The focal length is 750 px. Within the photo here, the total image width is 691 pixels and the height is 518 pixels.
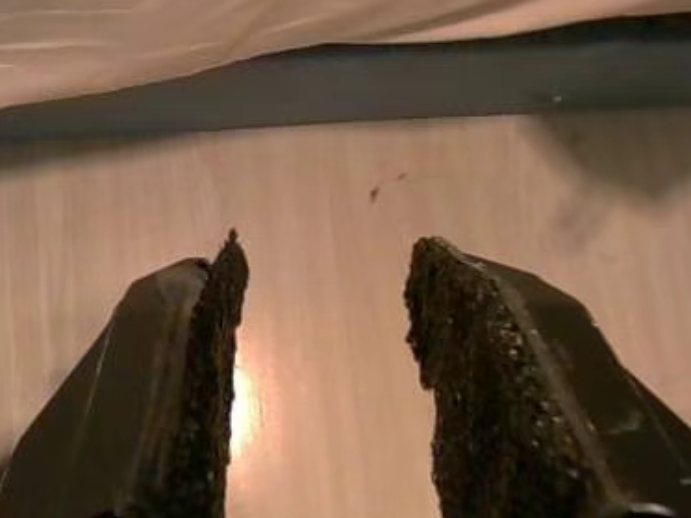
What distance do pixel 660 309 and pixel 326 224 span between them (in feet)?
1.07

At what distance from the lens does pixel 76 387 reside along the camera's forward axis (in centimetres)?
7.1

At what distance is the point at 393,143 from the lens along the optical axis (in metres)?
0.69

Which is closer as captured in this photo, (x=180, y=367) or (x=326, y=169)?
(x=180, y=367)

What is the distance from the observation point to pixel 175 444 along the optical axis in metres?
0.07

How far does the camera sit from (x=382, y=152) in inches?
27.04

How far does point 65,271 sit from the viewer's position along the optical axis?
24.19 inches

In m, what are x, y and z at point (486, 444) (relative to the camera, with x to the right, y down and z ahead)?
(0.014, 0.019, 0.082)

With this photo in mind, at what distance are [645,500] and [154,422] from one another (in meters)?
0.04

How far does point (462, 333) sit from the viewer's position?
9.0 centimetres

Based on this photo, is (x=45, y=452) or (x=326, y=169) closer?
(x=45, y=452)

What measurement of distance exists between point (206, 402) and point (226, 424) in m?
0.01

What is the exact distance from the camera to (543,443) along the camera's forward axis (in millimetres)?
69

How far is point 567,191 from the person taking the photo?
0.74 meters

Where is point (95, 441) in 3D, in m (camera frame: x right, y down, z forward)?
(-0.022, 0.016, 0.065)

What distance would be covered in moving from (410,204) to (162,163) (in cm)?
22.5

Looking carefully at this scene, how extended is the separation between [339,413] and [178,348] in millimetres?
588

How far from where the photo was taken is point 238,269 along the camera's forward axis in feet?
0.31

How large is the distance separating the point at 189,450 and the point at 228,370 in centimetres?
1.9

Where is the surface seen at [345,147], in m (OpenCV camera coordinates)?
(-0.001, -0.101, 0.678)

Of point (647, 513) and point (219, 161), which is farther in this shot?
point (219, 161)
